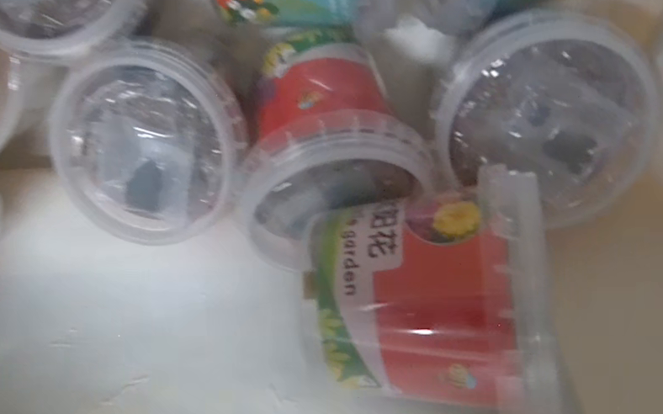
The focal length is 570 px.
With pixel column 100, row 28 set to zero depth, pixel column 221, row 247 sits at three centimetres.
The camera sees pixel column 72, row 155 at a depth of twenty centimetres.
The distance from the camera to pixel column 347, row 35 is twenty-one centimetres.
